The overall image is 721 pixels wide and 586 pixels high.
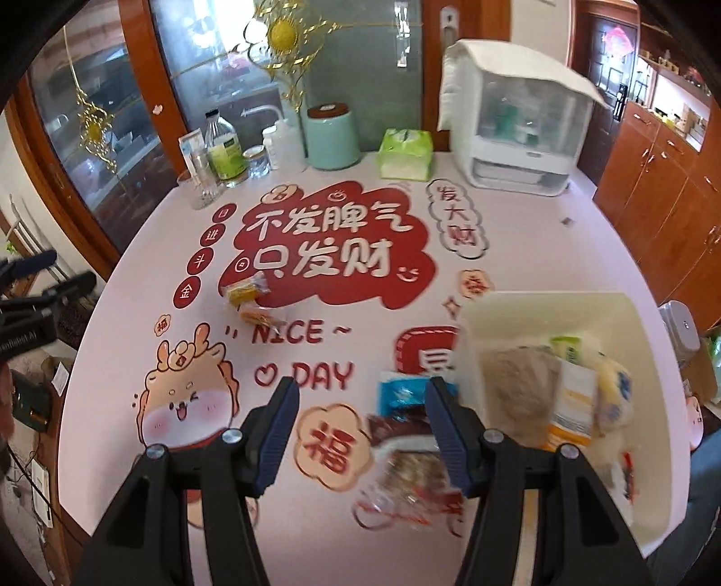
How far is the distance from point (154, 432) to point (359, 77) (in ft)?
2.464

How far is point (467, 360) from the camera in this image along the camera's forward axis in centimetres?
21.9

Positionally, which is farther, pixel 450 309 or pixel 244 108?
pixel 244 108

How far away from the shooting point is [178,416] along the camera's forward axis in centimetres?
27.2

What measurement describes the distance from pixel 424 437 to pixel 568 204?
567 mm

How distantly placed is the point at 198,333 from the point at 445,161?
589 millimetres

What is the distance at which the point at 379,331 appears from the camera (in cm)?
32.0

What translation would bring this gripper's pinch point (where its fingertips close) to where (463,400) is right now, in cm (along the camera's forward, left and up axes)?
(10.8, -9.4, -4.8)

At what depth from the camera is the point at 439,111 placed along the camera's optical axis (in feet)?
1.594

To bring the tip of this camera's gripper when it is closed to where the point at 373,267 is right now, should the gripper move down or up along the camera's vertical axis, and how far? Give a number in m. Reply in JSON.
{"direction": "up", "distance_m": 0.095}

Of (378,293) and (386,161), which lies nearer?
(378,293)

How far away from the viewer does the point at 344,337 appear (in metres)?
0.320

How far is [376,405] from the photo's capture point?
27.3 centimetres

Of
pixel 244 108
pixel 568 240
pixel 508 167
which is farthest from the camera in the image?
pixel 244 108

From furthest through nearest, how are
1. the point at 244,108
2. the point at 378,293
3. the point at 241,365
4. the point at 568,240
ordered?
the point at 244,108 → the point at 568,240 → the point at 378,293 → the point at 241,365

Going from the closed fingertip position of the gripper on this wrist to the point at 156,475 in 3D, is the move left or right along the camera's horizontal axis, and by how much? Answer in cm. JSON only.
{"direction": "left", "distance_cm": 5.9}

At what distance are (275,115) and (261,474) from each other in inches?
26.78

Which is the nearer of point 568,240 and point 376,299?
point 376,299

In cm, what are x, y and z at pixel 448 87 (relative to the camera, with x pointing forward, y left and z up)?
(38.7, -17.0, 43.6)

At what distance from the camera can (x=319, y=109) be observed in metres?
0.447

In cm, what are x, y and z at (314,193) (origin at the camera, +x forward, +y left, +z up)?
(49.0, 9.0, 22.4)

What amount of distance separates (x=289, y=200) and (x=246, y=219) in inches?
3.50

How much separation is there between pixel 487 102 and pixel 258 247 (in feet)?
1.490

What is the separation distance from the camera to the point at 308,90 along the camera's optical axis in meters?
0.471

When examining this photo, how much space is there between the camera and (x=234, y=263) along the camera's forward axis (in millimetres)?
404

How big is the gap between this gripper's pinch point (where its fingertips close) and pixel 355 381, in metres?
0.165

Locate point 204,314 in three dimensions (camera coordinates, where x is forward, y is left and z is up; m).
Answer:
(0.355, 0.227, -0.006)
